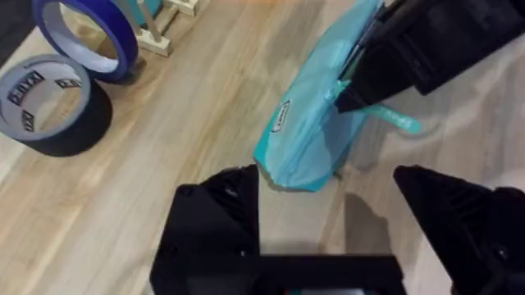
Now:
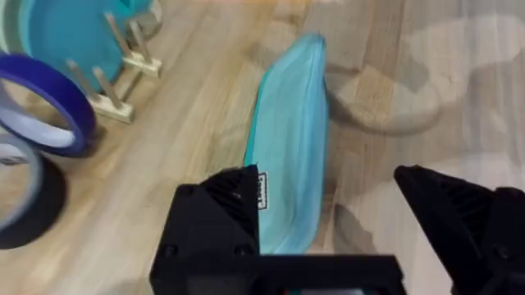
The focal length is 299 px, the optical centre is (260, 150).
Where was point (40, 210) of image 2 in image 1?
[90, 123]
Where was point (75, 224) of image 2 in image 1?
[118, 141]
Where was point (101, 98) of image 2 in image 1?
[143, 32]
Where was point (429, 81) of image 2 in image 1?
hidden
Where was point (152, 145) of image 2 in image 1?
[186, 77]
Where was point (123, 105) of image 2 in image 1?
[162, 39]
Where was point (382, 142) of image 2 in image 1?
hidden
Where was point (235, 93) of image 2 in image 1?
[265, 33]
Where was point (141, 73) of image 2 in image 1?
[178, 10]
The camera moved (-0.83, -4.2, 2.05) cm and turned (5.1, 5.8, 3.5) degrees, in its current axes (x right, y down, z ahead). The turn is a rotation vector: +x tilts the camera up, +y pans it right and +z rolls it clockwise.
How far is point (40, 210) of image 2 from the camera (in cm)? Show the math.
Same point in image 1: (90, 123)
Lens distortion: small
Without the rotation = (90, 123) rotated by (-5.1, -5.8, -3.5) degrees = (47, 161)
Disparity in y = 161 - 210 = -49 px
Pixels from centre = 161 - 150 = 11 px
Depth = (focal length * move down - pixels from centre * move ahead) / disparity = (299 * (-4.2) - 11 * 2.05) / (-49) = (-1255.8 - 22.55) / (-49) = -1278.35 / (-49) = 26.1 cm
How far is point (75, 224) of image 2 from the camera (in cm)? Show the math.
Same point in image 1: (118, 141)
Lens distortion: small
Without the rotation = (118, 141) rotated by (-5.1, -5.8, -3.5) degrees = (79, 178)
Disparity in y = 178 - 224 = -46 px
Pixels from centre = 178 - 150 = 28 px
Depth = (focal length * move down - pixels from centre * move ahead) / disparity = (299 * (-4.2) - 28 * 2.05) / (-46) = (-1255.8 - 57.4) / (-46) = -1313.2 / (-46) = 28.5 cm
